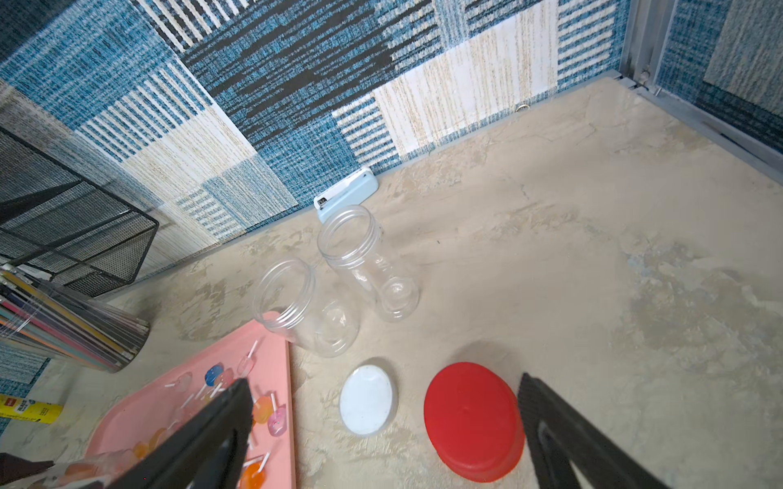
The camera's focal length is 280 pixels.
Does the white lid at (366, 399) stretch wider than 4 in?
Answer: No.
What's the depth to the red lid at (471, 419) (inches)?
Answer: Approximately 7.7 in.
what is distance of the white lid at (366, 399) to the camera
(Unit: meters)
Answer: The white lid at (366, 399) sits about 0.251 m away.
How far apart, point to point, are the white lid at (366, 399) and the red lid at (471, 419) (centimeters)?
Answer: Looks like 9.8 cm.
